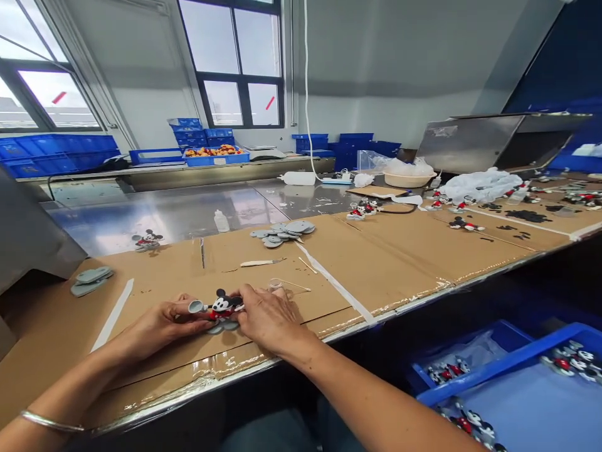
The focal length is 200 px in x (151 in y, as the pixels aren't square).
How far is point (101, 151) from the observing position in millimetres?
1138

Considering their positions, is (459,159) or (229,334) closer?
(229,334)

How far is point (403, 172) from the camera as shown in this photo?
98.8 centimetres

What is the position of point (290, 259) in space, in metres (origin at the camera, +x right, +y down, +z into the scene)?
(-0.025, 0.101, 0.447)

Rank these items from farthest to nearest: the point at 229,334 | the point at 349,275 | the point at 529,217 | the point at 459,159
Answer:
the point at 459,159 → the point at 529,217 → the point at 349,275 → the point at 229,334

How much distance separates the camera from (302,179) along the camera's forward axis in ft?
3.534

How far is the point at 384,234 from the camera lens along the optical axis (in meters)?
0.571

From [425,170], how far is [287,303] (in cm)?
109.7

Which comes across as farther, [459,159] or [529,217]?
[459,159]

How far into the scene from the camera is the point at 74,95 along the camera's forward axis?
115.25 inches

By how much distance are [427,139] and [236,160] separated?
1099 millimetres

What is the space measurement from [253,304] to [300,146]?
11.701 ft

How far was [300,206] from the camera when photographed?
116.1 centimetres

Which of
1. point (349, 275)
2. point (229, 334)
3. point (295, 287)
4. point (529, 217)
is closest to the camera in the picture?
point (229, 334)

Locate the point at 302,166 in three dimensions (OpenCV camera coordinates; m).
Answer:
(0.006, -0.602, 1.498)

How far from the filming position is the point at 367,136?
133.50 inches

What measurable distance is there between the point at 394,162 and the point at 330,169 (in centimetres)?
62.1

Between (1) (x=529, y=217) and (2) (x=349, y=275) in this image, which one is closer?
(2) (x=349, y=275)

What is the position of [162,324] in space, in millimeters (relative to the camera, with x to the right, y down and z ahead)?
(-183, 172, 245)

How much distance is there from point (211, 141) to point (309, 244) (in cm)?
285.4

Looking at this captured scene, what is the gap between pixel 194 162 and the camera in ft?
3.683

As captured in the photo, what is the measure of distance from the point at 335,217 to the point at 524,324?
1.187 m

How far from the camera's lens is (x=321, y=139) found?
3.111 metres
